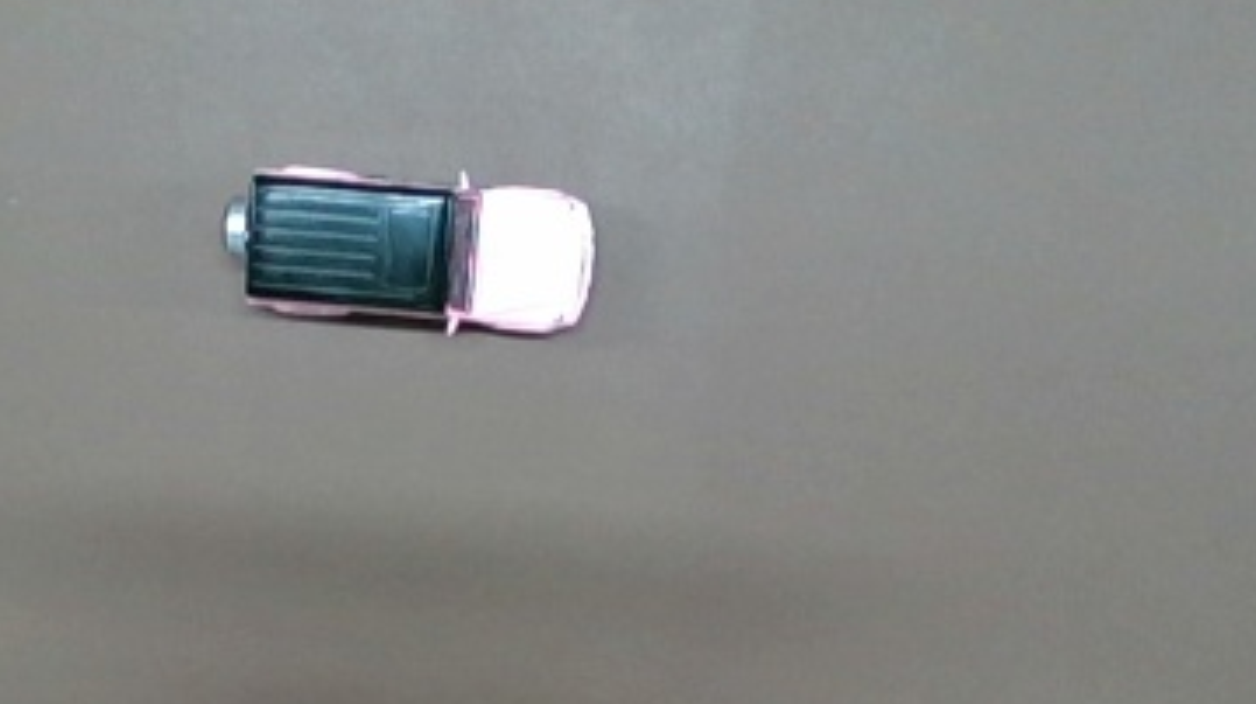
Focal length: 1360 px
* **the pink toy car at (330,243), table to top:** 4.4 cm
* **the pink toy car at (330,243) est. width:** 4.5 cm
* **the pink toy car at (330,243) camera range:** 47.1 cm
